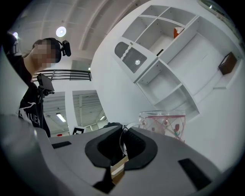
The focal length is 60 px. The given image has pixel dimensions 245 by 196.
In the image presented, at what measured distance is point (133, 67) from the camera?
512 mm

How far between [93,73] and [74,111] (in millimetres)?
1571

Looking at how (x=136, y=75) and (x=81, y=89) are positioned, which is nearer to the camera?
(x=136, y=75)

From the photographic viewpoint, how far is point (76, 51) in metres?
2.535

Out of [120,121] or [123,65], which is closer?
[123,65]

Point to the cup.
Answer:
[165, 124]

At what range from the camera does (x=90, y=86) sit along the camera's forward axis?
6.414 feet

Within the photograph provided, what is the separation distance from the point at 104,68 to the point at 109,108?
1.085 meters

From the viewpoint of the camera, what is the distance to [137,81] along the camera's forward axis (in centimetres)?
51.4

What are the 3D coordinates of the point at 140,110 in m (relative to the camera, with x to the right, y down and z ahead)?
(0.256, 0.172, 0.804)

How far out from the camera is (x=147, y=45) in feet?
1.720

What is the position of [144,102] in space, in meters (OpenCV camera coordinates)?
(0.292, 0.057, 0.753)

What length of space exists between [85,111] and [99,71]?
110.15 inches

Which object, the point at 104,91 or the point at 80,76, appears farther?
the point at 80,76

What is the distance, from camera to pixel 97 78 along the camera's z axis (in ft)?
5.832

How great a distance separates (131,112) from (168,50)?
0.899m

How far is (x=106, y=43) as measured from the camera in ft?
4.264

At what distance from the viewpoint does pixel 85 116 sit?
12.222ft
